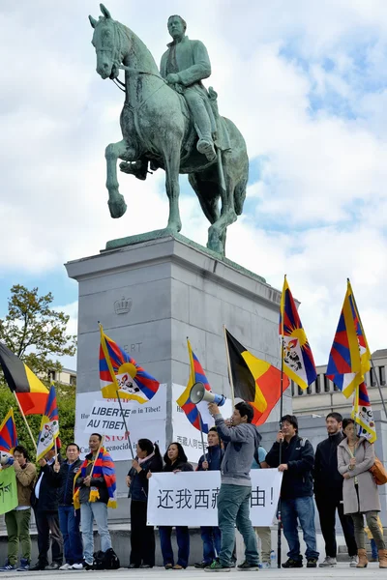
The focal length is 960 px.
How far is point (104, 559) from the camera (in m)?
12.320
